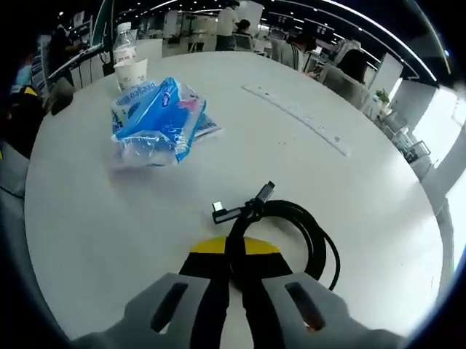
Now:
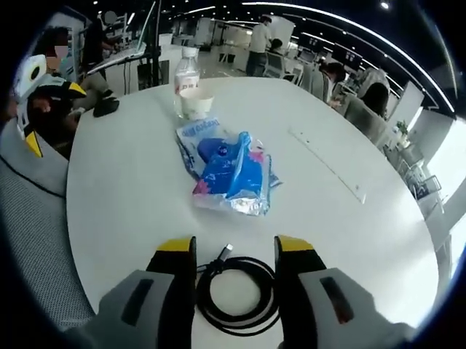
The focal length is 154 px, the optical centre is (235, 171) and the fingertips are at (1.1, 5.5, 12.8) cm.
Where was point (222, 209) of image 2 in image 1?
[136, 165]
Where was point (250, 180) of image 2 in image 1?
[168, 126]
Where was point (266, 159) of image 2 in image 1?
[198, 106]
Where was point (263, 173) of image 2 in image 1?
[189, 118]
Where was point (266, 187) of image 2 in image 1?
[190, 132]
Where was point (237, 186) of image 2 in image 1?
[138, 127]
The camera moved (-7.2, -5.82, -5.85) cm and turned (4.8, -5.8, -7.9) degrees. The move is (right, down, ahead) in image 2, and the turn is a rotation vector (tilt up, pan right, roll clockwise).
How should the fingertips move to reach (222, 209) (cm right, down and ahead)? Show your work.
Match in image 1: (136, 165)
Lens distortion: too large to triangulate
Depth by eye ≈ 18.9 cm
Right of the camera = (x - centre x) × depth / focal length = (222 - 235) × 18.9 / 154 = -1.6 cm
Down from the camera = (y - centre y) × depth / focal length = (209 - 171) × 18.9 / 154 = 4.7 cm
From the fingertips = (right, down, depth) - fingertips = (-1.6, 4.7, 18.9) - (1.1, 5.5, 12.8) = (-2.7, -0.8, 6.1) cm
Between the fingers? no
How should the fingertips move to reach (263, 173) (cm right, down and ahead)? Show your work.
Match in image 1: (189, 118)
Lens distortion: small
Corrected for the turn = (189, 118) rotated by (-4.8, 5.8, 7.9) degrees = (213, 129)
Shift in x = 213 - 263 = -50 px
Pixels from centre = 213 - 235 = -22 px
Depth = (focal length × move right - pixels from centre × move ahead) / shift = (154 × (-7.2) - (-22) × (-5.85)) / (-50) = (-1108.8 - 128.7) / (-50) = -1237.5 / (-50) = 24.8 cm
Right of the camera = (x - centre x) × depth / focal length = (263 - 235) × 24.8 / 154 = 4.5 cm
Down from the camera = (y - centre y) × depth / focal length = (173 - 171) × 24.8 / 154 = 0.3 cm
From the fingertips = (right, down, depth) - fingertips = (4.5, 0.3, 24.8) - (1.1, 5.5, 12.8) = (3.4, -5.2, 12.0) cm
Between the fingers? no
